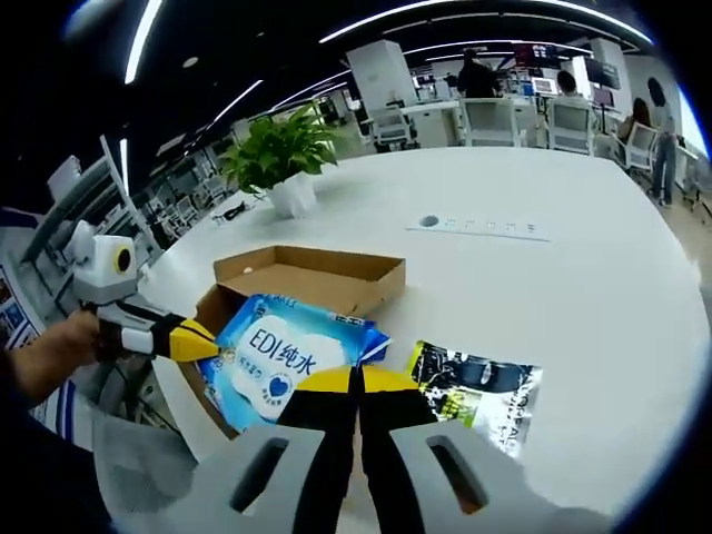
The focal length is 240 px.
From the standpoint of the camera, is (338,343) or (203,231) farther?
(203,231)

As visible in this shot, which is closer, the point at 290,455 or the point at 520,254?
the point at 290,455

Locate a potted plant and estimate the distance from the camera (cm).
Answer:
[276, 155], 59.3 cm

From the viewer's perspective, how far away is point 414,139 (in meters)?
2.781

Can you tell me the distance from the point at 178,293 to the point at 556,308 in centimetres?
98.5

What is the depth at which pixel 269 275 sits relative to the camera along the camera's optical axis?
1.361 ft

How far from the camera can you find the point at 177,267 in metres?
0.868

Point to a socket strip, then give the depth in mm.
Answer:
[478, 227], 402 mm

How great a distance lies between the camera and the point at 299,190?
692mm

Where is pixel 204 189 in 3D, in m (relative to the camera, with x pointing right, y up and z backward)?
(-4.135, 2.024, -5.147)

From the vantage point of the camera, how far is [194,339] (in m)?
0.163

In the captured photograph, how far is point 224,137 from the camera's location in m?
5.060

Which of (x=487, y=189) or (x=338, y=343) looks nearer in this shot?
(x=338, y=343)

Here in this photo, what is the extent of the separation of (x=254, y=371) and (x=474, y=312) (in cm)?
26.5

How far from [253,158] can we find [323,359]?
25.33 inches

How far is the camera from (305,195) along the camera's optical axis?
716 mm

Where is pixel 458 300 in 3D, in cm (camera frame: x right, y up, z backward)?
(14.1, -5.1, -30.1)

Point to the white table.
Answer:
[577,300]

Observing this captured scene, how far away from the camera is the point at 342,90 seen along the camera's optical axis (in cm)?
476.2

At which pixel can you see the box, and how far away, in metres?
[316,275], 0.403 metres

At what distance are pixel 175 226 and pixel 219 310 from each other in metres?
5.864
